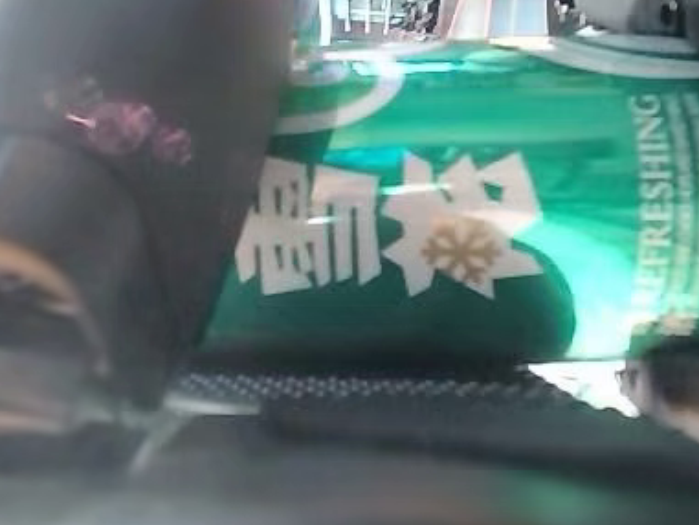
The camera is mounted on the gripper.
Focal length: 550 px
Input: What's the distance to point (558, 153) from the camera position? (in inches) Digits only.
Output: 3.0
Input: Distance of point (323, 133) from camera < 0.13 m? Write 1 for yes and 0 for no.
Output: 1
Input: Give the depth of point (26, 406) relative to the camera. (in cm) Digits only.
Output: 4.8
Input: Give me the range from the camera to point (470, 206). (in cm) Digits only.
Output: 7.6
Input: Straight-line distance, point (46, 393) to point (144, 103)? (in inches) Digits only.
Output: 1.1
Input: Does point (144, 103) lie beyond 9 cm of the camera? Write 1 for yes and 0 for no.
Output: 0
